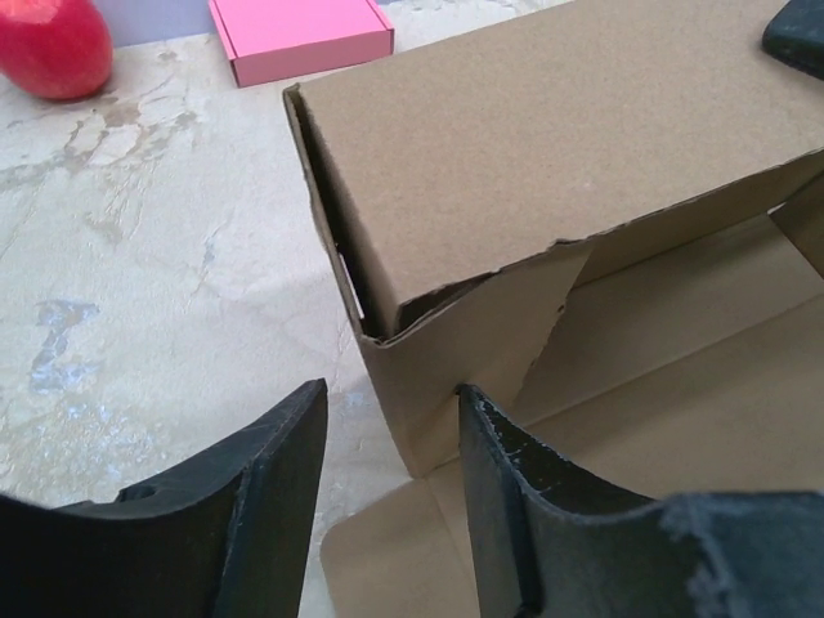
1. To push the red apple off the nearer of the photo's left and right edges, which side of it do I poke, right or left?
right
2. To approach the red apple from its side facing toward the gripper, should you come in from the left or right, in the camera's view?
right
